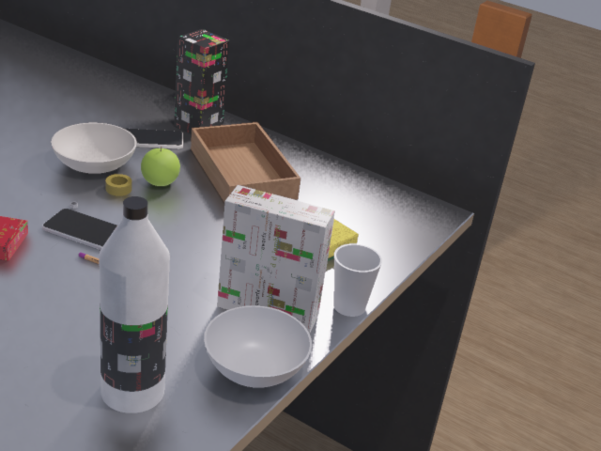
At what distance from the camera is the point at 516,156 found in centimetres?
395.2

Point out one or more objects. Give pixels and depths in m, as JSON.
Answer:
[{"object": "phone", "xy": [158, 138], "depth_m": 1.861}]

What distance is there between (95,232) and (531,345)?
173.4cm

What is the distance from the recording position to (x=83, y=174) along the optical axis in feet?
5.66

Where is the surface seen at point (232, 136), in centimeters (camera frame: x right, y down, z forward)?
(-14.3, -18.7, 187.5)

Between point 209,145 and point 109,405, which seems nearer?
point 109,405

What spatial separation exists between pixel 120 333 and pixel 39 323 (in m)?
0.27

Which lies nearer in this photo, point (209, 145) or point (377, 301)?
point (377, 301)

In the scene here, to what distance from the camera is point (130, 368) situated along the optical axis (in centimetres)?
117.2

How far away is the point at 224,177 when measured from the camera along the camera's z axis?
1681 mm

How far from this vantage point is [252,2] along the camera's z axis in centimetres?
196.7

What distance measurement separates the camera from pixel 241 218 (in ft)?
4.36

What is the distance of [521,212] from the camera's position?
3.54 m

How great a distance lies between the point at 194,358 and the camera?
1322 millimetres

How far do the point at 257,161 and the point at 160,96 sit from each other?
1.166 ft

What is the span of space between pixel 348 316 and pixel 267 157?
20.22 inches

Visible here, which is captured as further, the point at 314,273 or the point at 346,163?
the point at 346,163

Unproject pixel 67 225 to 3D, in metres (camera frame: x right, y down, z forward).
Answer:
(-0.408, -0.001, 1.560)
